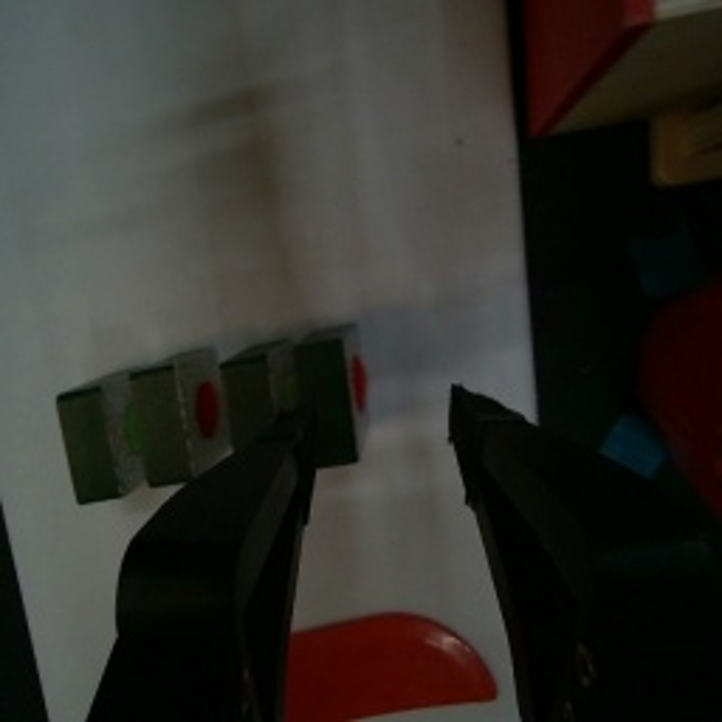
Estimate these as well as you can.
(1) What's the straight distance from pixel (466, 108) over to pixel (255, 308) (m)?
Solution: The real-world distance between pixel (466, 108) and pixel (255, 308) is approximately 0.109 meters.
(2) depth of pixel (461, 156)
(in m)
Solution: Pixel (461, 156) is at a depth of 0.179 meters.
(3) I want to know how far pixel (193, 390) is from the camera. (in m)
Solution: Seen from the camera, pixel (193, 390) lies at a depth of 0.175 meters.
